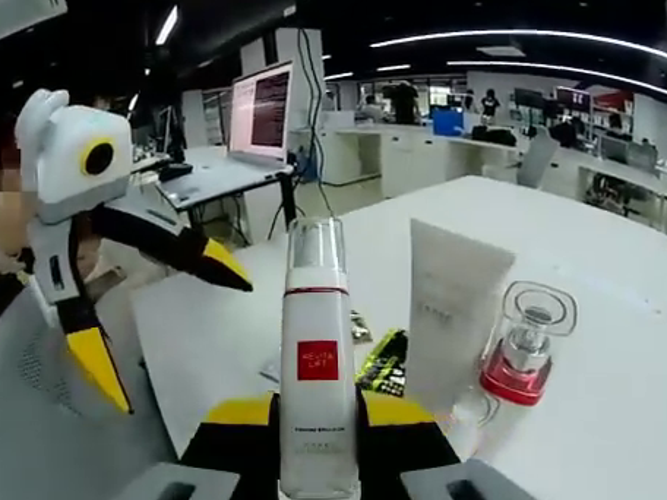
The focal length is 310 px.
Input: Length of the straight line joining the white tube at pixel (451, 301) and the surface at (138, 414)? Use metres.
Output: 0.319 m
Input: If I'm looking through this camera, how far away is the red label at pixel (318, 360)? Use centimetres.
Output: 11.1 cm
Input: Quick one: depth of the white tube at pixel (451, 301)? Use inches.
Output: 5.9 in
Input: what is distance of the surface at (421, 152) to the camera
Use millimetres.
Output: 2616 mm
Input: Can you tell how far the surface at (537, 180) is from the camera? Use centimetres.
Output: 159.8 cm
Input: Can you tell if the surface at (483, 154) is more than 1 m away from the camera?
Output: yep
